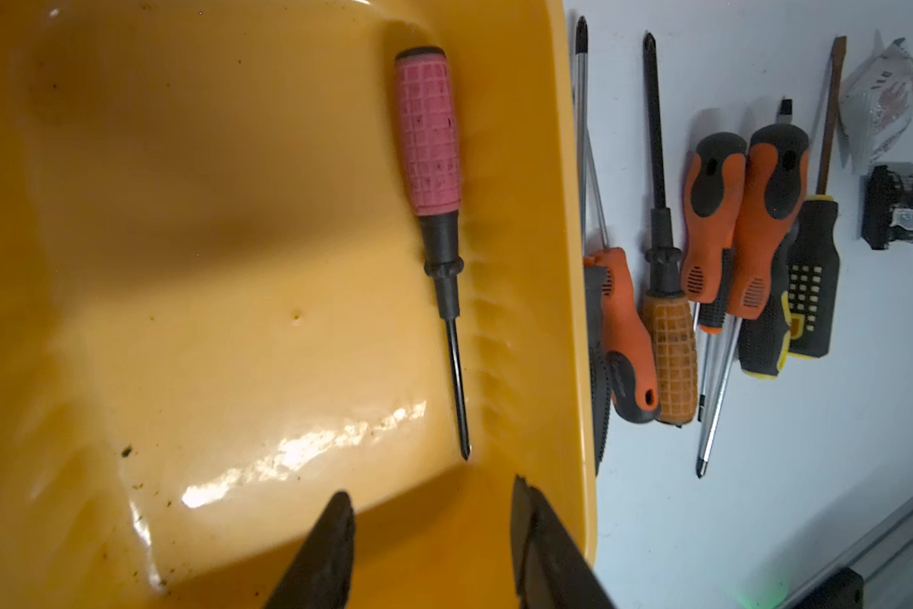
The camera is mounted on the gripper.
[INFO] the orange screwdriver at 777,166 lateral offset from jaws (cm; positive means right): +18.1
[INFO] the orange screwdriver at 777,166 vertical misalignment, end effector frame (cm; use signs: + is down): -2.7
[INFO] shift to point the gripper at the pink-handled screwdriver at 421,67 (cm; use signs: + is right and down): [-0.4, -7.7]
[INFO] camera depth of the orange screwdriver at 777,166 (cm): 22.7
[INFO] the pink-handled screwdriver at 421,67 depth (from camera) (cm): 15.0
